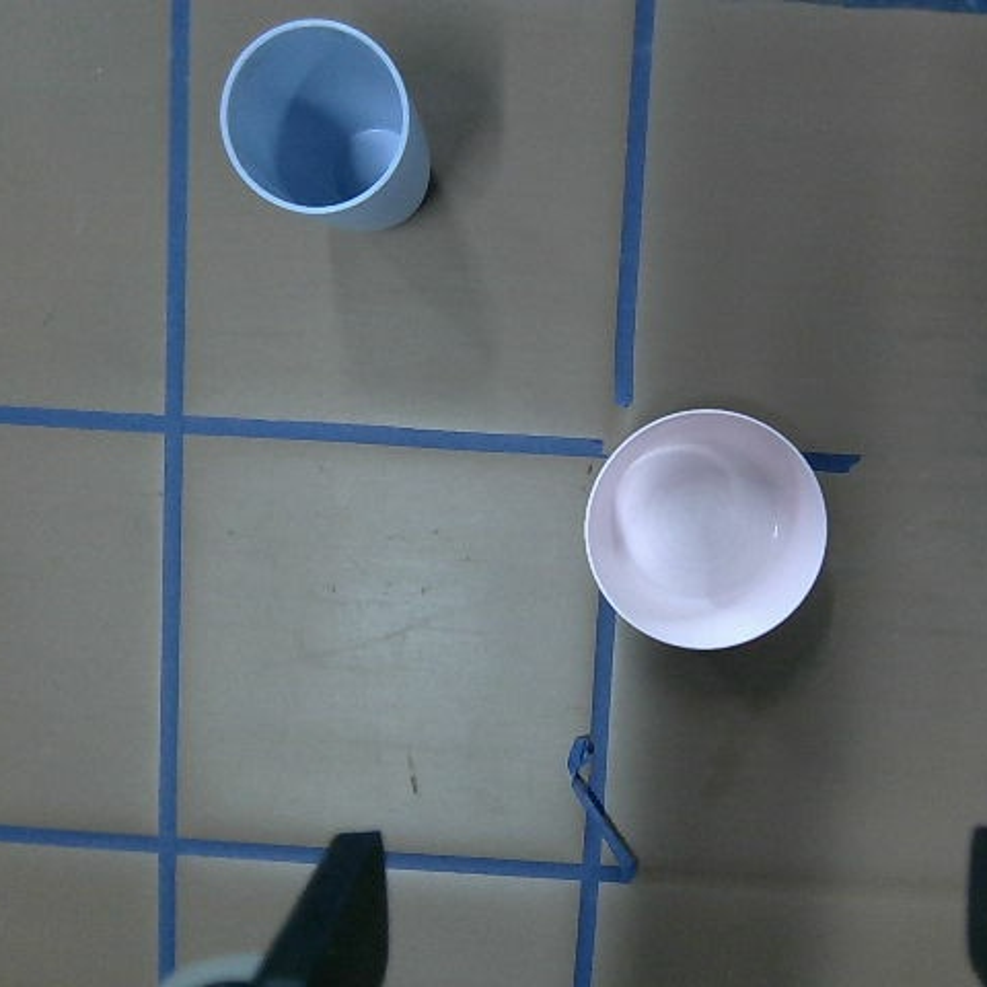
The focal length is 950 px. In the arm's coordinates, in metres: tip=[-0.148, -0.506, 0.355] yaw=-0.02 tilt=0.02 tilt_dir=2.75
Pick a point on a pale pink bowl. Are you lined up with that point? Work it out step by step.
Pale pink bowl: at (708, 527)
Where the gripper would land: (641, 538)
Offset right in the image ≈ 0.036 m
Offset up in the image ≈ 0.006 m
Image right, in the arm's axes = (cos(yaw), sin(yaw)) = (cos(-0.02), sin(-0.02)) = (1.000, -0.020)
Image up, in the arm's axes = (-sin(yaw), cos(yaw)) = (0.020, 1.000)
Move = offset right × image right + offset up × image up = 0.036 × (1.000, -0.020) + 0.006 × (0.020, 1.000) = (0.036, 0.005) m
Goal = tip + move = (-0.148, -0.506) + (0.036, 0.005) = (-0.112, -0.501) m
Distance to move = √(0.036² + 0.005²) = 0.036 m
Lined up (within 0.02 m)? 0.036 ≥ 0.02, so no
